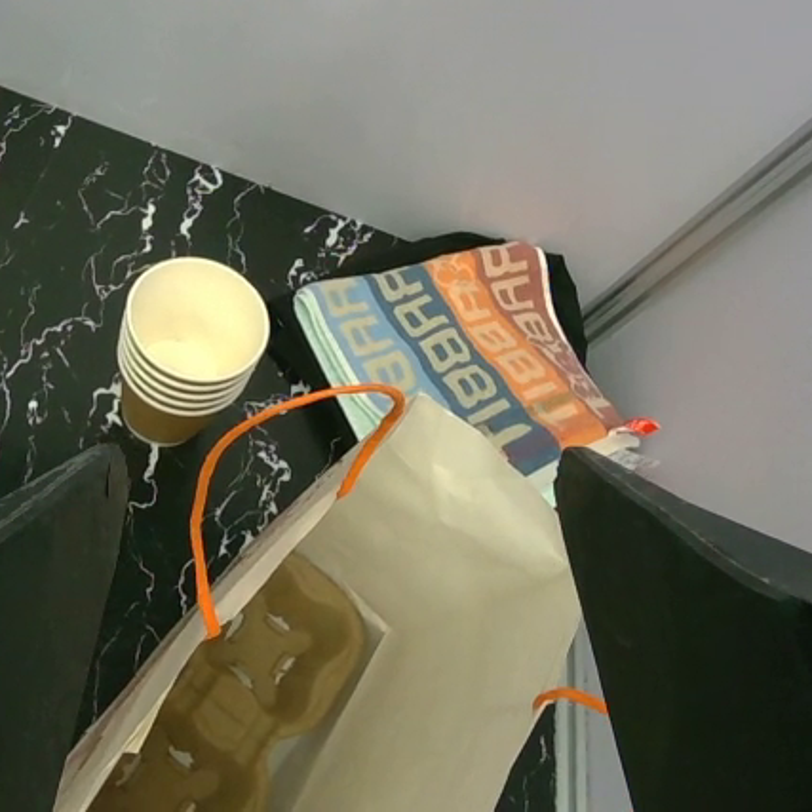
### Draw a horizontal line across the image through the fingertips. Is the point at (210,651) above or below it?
below

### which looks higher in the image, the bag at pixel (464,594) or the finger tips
the finger tips

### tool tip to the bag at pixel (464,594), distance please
28.5 centimetres

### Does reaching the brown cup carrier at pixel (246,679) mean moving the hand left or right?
left

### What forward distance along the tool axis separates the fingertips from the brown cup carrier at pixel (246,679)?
7.2 centimetres

